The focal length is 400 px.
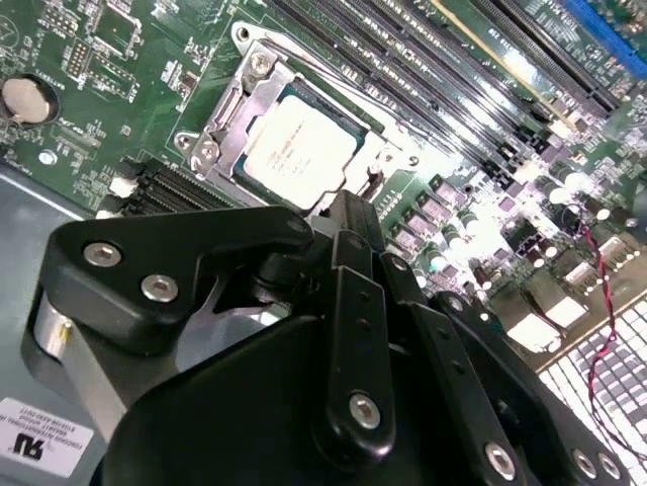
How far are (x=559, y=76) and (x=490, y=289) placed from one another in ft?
0.377

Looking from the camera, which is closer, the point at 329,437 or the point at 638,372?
the point at 329,437

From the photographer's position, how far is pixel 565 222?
19.3cm

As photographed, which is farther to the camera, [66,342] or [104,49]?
[104,49]

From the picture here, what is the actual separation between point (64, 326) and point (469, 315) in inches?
4.06

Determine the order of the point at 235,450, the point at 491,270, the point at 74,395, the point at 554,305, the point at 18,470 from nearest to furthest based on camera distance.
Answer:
the point at 235,450
the point at 74,395
the point at 18,470
the point at 554,305
the point at 491,270

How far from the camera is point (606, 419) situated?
0.171 m

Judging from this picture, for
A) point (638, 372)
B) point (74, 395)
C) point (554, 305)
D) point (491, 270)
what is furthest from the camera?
point (491, 270)

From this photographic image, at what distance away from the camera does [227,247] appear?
0.307 ft

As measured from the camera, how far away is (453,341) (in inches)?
3.70

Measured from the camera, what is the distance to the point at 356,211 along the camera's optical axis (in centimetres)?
15.0

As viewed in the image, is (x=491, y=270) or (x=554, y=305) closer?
(x=554, y=305)

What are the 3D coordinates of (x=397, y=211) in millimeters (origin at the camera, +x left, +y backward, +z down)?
(-39, -207, -15)

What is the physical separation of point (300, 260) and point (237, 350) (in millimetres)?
41

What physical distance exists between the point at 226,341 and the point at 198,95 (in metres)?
0.123

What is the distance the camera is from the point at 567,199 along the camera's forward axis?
0.658 feet

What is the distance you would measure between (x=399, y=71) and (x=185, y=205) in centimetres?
12.2

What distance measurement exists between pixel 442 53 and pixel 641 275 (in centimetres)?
14.1

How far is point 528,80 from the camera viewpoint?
17.3 cm

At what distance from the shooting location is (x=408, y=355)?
94 mm

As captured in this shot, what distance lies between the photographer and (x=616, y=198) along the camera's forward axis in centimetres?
20.0

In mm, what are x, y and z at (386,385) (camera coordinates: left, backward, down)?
(-12, -72, 26)

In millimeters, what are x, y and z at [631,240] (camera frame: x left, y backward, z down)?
(-155, -198, 0)
